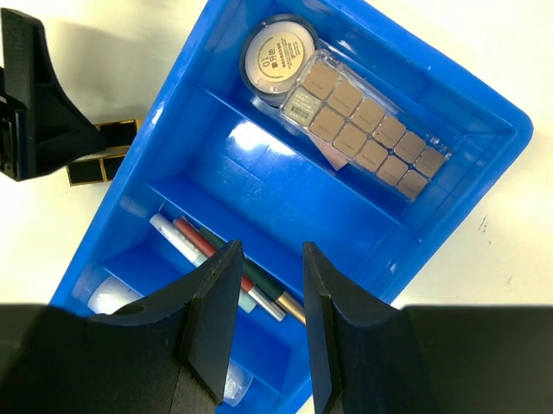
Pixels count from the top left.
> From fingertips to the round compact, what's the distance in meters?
0.159 meters
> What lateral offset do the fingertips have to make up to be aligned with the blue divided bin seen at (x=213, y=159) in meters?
left: 0.057 meters
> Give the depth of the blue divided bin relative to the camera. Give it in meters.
0.297 meters
